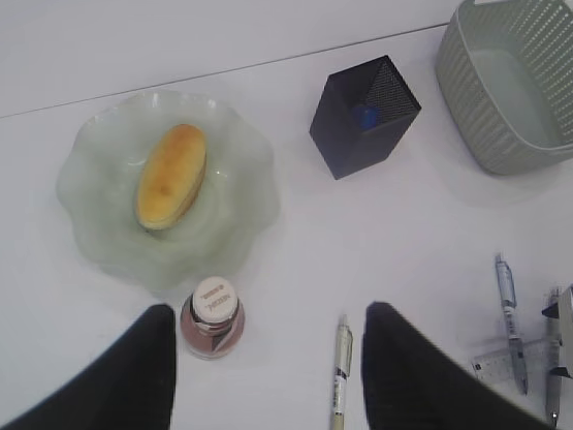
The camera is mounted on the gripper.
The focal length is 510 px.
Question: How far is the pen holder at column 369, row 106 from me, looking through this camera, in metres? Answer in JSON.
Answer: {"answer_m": 0.576}

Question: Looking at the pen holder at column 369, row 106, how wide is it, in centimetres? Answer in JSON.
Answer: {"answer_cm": 11.8}

